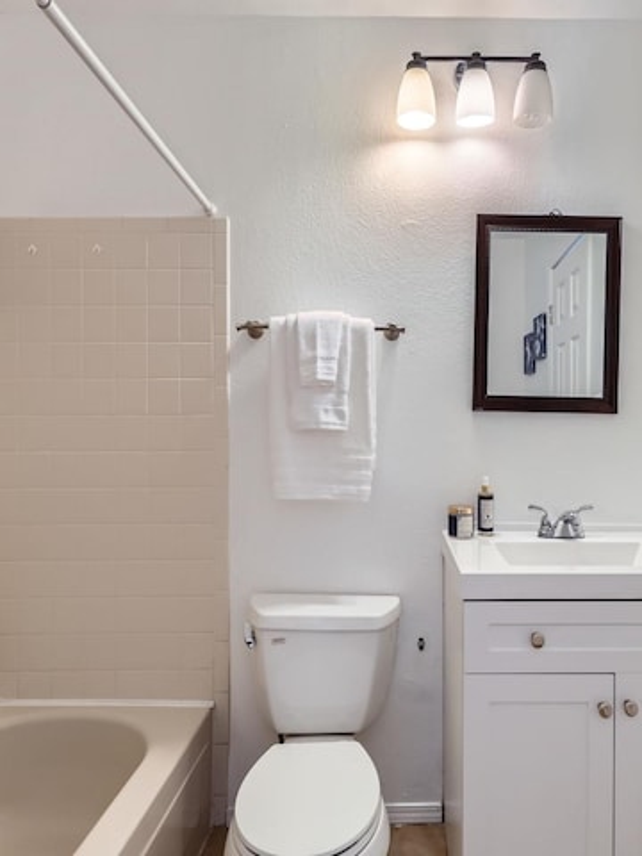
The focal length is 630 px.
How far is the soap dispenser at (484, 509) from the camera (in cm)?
190.3
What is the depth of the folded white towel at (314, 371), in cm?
184.2
